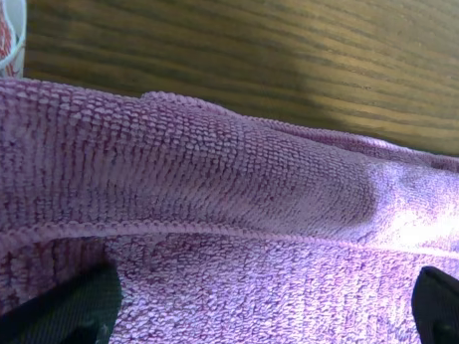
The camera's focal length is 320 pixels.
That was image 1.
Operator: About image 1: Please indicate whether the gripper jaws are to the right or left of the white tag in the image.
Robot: right
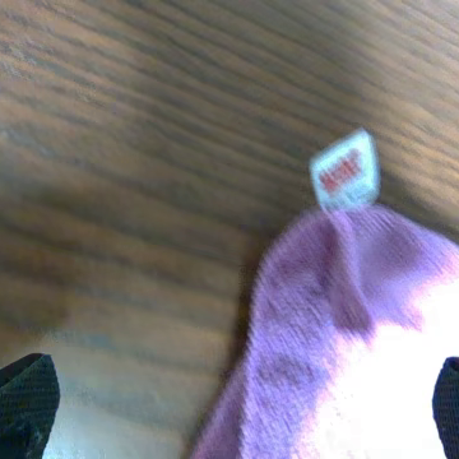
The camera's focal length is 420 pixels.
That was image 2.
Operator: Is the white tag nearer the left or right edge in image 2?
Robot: right
